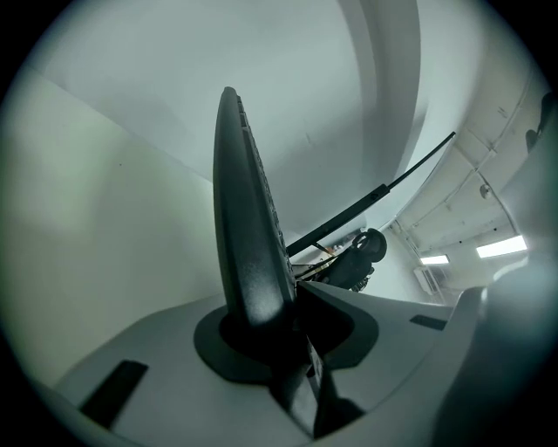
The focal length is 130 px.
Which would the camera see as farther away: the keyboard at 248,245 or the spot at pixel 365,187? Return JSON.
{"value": "spot at pixel 365,187"}

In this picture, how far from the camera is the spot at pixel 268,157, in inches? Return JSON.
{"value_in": 17.7}

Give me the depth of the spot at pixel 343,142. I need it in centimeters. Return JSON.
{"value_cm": 51.8}

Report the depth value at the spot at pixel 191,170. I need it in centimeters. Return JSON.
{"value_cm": 36.1}

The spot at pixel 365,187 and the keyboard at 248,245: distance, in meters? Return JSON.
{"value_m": 1.172}

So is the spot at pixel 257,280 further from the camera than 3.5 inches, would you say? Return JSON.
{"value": false}

